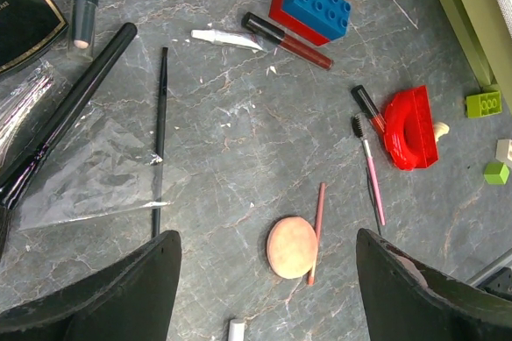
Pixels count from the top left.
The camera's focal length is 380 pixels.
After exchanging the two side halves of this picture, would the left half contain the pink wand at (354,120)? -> yes
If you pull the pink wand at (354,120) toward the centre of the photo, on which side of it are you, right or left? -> left
